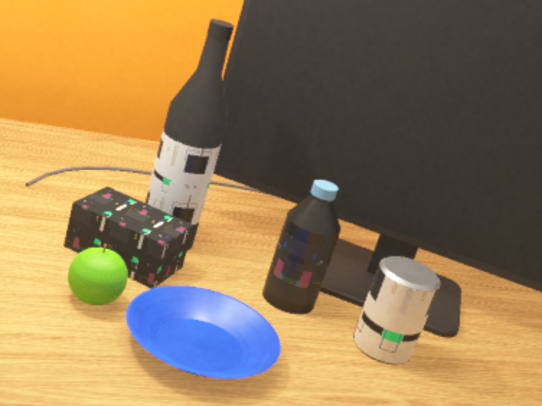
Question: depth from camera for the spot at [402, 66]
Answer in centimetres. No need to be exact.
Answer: Depth: 111 cm.

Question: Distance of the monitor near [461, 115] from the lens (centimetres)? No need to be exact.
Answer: The monitor near [461, 115] sits about 111 cm away.

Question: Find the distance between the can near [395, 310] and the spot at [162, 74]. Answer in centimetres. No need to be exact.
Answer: approx 72 cm

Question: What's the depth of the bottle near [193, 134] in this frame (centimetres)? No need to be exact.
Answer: The depth is 106 cm.

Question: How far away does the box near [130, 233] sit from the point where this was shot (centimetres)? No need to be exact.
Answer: About 102 cm.

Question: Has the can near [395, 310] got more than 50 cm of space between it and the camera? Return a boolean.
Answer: true

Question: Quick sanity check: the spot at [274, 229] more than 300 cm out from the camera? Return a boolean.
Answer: false

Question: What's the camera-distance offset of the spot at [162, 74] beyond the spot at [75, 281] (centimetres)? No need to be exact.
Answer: Around 59 cm, I think.

